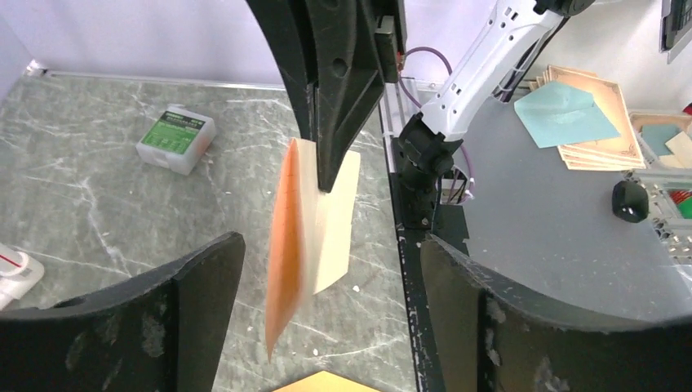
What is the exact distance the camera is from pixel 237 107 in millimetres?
702

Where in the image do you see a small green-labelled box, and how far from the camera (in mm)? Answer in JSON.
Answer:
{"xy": [175, 140], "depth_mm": 583}

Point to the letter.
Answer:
[314, 217]

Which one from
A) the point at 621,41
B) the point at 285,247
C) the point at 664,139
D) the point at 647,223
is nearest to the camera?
the point at 285,247

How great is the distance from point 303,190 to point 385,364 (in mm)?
387

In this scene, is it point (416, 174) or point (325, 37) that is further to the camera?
point (416, 174)

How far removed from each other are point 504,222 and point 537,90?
15.55 inches

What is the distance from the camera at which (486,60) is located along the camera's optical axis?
17.31 inches

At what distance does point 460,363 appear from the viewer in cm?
9.7

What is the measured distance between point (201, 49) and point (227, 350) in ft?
1.919

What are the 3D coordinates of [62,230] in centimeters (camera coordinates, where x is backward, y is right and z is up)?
(-52.1, -42.3, -4.9)

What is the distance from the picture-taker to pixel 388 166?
667 millimetres

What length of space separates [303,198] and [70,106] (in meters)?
0.708

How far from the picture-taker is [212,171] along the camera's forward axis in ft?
2.007

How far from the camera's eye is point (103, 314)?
66 mm

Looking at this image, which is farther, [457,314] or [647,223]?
[647,223]

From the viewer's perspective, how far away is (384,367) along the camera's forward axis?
0.474 m

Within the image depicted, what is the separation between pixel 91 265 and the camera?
50.0 cm

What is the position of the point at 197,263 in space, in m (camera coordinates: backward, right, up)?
(-0.104, -0.044, -0.019)
